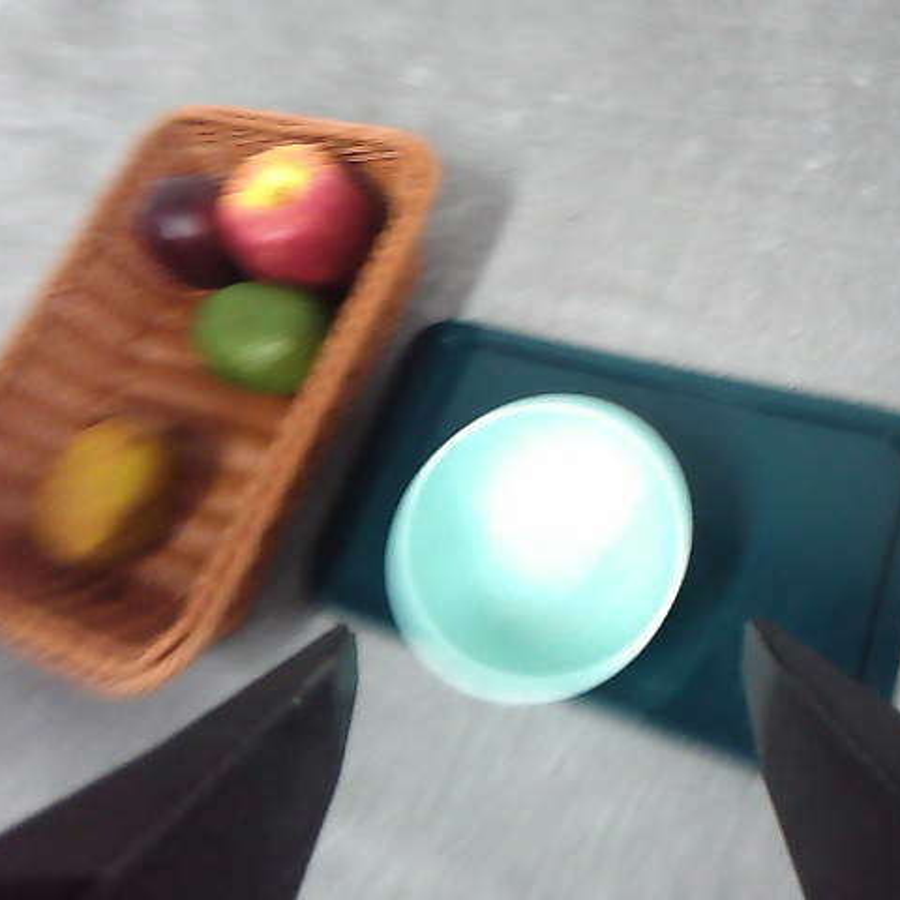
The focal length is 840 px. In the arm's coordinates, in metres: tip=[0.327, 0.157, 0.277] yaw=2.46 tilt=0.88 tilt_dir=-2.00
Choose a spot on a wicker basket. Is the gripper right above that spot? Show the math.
Wicker basket: pixel (45, 565)
Spot straight below the gripper: (722, 801)
Offset right in the image: about -0.331 m
Offset up in the image: about 0.113 m
Image right, in the arm's axes = (cos(yaw), sin(yaw)) = (cos(2.46), sin(2.46)) = (-0.777, 0.630)
Image up, in the arm's axes = (-sin(yaw), cos(yaw)) = (-0.630, -0.777)
Move = offset right * image right + offset up * image up = -0.331 * (-0.777, 0.630) + 0.113 * (-0.630, -0.777) = (0.186, -0.296) m
Target = tip + move = (0.327, 0.157) + (0.186, -0.296) = (0.513, -0.139) m
Length of the move = sqrt(0.186^2 + (-0.296)^2) = 0.350 m
Lined up (within 0.02 m)? 0.350 >= 0.02, so no
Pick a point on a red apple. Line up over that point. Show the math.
Red apple: pixel (299, 210)
Spot straight below the gripper: (722, 801)
Offset right in the image: about -0.173 m
Offset up in the image: about 0.260 m
Image right, in the arm's axes = (cos(yaw), sin(yaw)) = (cos(2.46), sin(2.46)) = (-0.777, 0.630)
Image up, in the arm's axes = (-sin(yaw), cos(yaw)) = (-0.630, -0.777)
Move = offset right * image right + offset up * image up = -0.173 * (-0.777, 0.630) + 0.260 * (-0.630, -0.777) = (-0.029, -0.311) m
Target = tip + move = (0.327, 0.157) + (-0.029, -0.311) = (0.298, -0.154) m
Length of the move = sqrt((-0.029)^2 + (-0.311)^2) = 0.312 m
Lined up already (within 0.02 m)? 0.312 >= 0.02, so no
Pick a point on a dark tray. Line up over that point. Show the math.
Dark tray: pixel (814, 516)
Spot straight below the gripper: (722, 801)
Offset right in the image: about 0.050 m
Offset up in the image: about 0.114 m
Image right, in the arm's axes = (cos(yaw), sin(yaw)) = (cos(2.46), sin(2.46)) = (-0.777, 0.630)
Image up, in the arm's axes = (-sin(yaw), cos(yaw)) = (-0.630, -0.777)
Move = offset right * image right + offset up * image up = 0.050 * (-0.777, 0.630) + 0.114 * (-0.630, -0.777) = (-0.111, -0.057) m
Target = tip + move = (0.327, 0.157) + (-0.111, -0.057) = (0.216, 0.100) m
Length of the move = sqrt((-0.111)^2 + (-0.057)^2) = 0.125 m
Lined up already (within 0.02 m)? 0.125 >= 0.02, so no
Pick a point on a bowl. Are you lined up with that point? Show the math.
Bowl: pixel (542, 548)
Spot straight below the gripper: (722, 801)
Offset right in the image: about -0.071 m
Offset up in the image: about 0.106 m
Image right, in the arm's axes = (cos(yaw), sin(yaw)) = (cos(2.46), sin(2.46)) = (-0.777, 0.630)
Image up, in the arm's axes = (-sin(yaw), cos(yaw)) = (-0.630, -0.777)
Move = offset right * image right + offset up * image up = -0.071 * (-0.777, 0.630) + 0.106 * (-0.630, -0.777) = (-0.012, -0.127) m
Target = tip + move = (0.327, 0.157) + (-0.012, -0.127) = (0.315, 0.030) m
Length of the move = sqrt((-0.012)^2 + (-0.127)^2) = 0.128 m
Lined up (within 0.02 m)? 0.128 >= 0.02, so no
